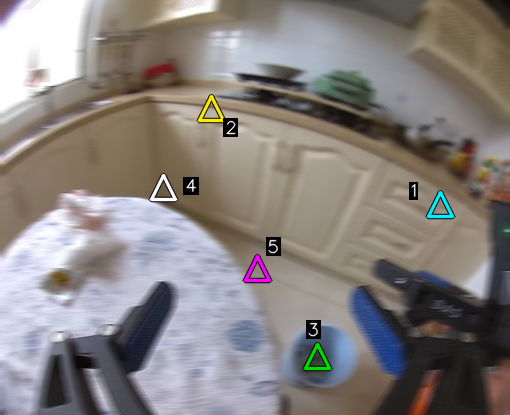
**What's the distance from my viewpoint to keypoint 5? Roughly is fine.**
approx. 116cm

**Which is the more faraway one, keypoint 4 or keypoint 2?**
keypoint 4

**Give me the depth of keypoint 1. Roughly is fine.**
approx. 67cm

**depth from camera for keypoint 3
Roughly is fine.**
approx. 75cm

